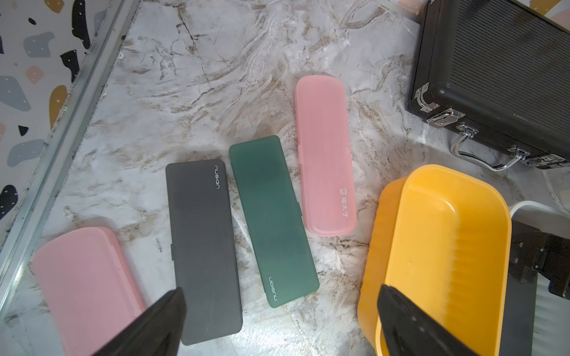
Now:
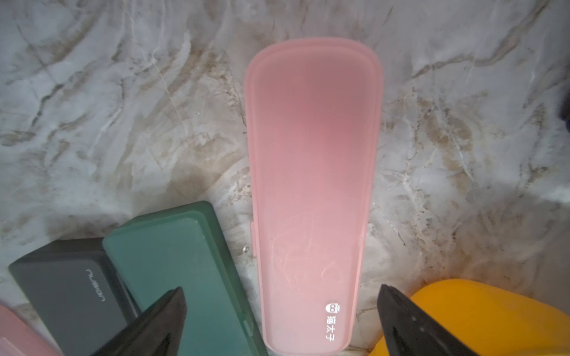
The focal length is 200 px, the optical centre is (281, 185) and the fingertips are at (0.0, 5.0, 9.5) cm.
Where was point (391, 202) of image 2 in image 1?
[357, 142]
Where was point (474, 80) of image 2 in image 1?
[373, 96]
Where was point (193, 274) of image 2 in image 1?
[272, 170]
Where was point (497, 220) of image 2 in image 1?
[403, 152]
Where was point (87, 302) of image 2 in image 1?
[207, 190]
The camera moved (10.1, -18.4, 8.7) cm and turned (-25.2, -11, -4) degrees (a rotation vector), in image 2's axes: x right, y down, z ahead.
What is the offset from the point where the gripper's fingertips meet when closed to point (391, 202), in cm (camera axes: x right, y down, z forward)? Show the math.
Same point in image 1: (357, 142)
Lens distortion: small
Without the rotation = (357, 142) rotated by (25.2, 11, 4) degrees = (439, 29)
Disparity in y = 29 - 202 = -173 px
Pixels from centre = 29 - 185 = -156 px
Depth = (focal length * move down - pixels from centre * move ahead) / disparity = (200 * (-18.4) - (-156) * 8.7) / (-173) = (-3680 - (-1357.2)) / (-173) = -2322.8 / (-173) = 13.4 cm
Right of the camera = (x - centre x) * depth / focal length = (391 - 281) * 13.4 / 200 = 7.4 cm
Down from the camera = (y - centre y) * depth / focal length = (202 - 185) * 13.4 / 200 = 1.1 cm
Offset = (right, down, depth) - fingertips = (7.4, 1.1, 13.4) - (0.0, 5.0, 9.5) = (7.4, -3.9, 3.9) cm
Would closing now pinch that exact spot? no
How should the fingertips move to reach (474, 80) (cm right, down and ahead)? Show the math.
Same point in image 1: (373, 96)
Lens distortion: small, but non-square pixels can throw off triangulation
Depth ≈ 11.8 cm
Right of the camera ≈ 11.4 cm
Down from the camera ≈ -5.8 cm
Offset = (right, down, depth) - fingertips = (11.4, -5.8, 11.8) - (0.0, 5.0, 9.5) = (11.4, -10.8, 2.3) cm
Would closing now pinch that exact spot? no
